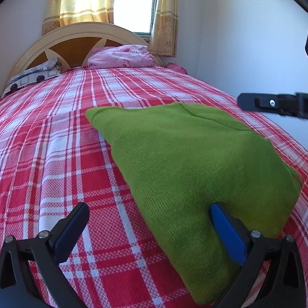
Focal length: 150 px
How far back from the lens is the folded green knit garment at pixel (191, 166) in centimeters? Leave out the unit.
12.2

How far back from the lens is the spot at pixel (226, 70) in centimeters? Leave out the unit.
135.0

How far back from the lens is the crumpled pink cloth at pixel (121, 57) in centimeters? Leave out the unit.
93.9

How far back from the lens is the red-and-white plaid bedspread at pixel (34, 151) in centimeters? Leave out the unit.
18.0

